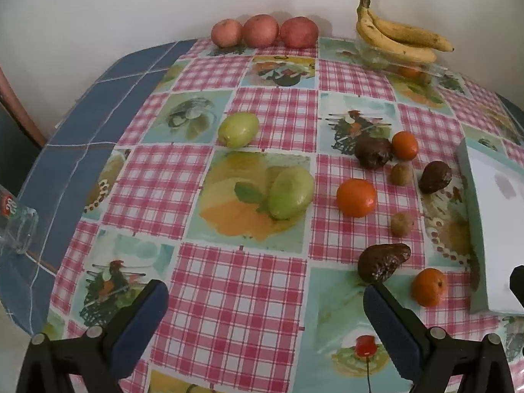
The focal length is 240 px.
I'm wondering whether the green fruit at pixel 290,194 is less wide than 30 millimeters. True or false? false
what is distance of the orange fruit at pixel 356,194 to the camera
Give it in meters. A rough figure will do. 0.20 meters
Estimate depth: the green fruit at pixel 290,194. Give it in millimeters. 205 millimeters
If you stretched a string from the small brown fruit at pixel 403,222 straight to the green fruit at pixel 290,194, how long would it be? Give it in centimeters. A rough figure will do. 11 centimeters
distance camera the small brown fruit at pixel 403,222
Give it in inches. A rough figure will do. 8 inches
